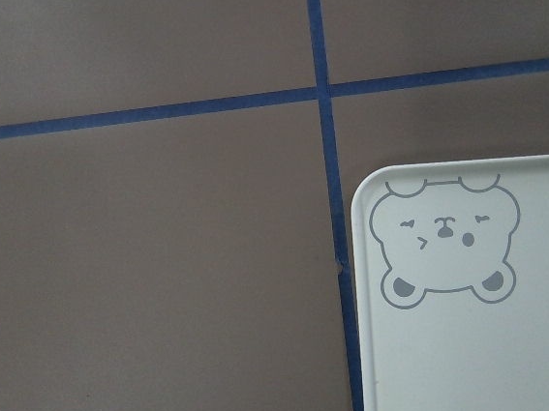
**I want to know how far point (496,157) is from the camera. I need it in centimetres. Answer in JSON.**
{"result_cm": 34.0}

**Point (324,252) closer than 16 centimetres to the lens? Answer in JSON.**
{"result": false}

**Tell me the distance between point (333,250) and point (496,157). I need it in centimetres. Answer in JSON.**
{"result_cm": 14.2}

